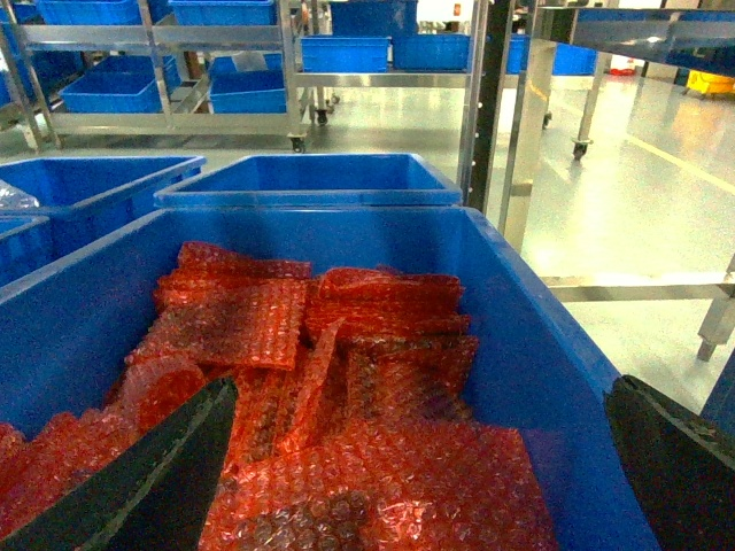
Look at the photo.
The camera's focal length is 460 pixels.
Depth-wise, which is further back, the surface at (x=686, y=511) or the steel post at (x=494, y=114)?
steel post at (x=494, y=114)
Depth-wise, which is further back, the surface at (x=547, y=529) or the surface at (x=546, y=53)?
surface at (x=546, y=53)
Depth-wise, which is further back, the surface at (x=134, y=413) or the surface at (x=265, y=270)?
surface at (x=265, y=270)
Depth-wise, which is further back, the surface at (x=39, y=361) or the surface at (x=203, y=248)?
surface at (x=203, y=248)
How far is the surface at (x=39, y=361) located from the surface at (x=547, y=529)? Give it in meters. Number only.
0.32
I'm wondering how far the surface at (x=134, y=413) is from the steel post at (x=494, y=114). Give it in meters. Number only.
0.66
